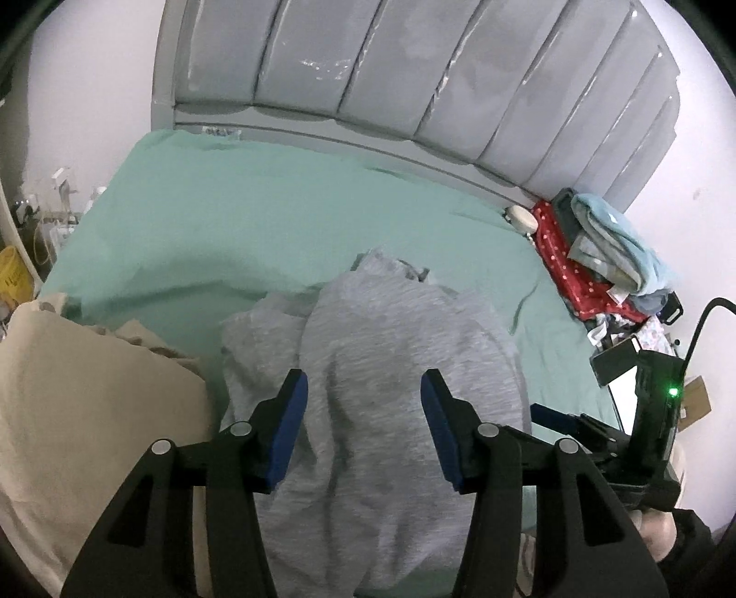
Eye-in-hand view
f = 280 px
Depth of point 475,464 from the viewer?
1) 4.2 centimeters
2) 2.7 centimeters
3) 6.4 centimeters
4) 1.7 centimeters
3
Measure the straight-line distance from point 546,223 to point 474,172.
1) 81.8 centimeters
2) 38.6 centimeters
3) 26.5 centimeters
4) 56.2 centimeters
3
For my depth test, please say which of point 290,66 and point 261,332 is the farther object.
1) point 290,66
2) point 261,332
1
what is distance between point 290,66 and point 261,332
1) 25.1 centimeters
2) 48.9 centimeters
2
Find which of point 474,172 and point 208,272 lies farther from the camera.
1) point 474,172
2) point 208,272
1
